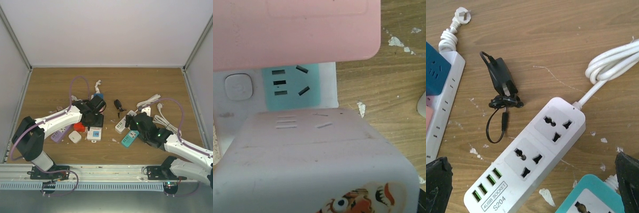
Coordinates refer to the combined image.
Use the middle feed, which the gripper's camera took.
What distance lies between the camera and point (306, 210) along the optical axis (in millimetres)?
48

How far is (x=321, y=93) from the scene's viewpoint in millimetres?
131

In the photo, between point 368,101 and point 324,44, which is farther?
point 368,101

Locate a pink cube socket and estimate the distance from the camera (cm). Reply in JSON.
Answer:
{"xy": [280, 19], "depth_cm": 6.1}

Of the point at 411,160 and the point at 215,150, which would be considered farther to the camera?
the point at 411,160

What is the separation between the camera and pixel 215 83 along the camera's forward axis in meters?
0.12

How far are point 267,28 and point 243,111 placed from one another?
74 mm

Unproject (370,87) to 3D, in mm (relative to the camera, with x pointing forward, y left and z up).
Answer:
(170, -41, 15)

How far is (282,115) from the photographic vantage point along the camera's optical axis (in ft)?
0.29

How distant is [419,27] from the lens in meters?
0.17

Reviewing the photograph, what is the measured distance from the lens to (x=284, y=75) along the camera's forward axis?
0.12 meters

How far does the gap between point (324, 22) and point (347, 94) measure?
4.19 inches

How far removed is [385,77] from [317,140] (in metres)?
0.12

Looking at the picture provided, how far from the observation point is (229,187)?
1.83 inches

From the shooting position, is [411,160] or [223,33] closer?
[223,33]

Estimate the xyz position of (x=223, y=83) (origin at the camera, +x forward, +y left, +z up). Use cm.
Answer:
(11.8, 5.5, 1.3)

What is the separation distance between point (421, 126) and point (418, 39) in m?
0.07

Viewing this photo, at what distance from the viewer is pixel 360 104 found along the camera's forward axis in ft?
0.56

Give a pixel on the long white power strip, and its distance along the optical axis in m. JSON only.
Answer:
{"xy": [325, 83], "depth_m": 0.130}
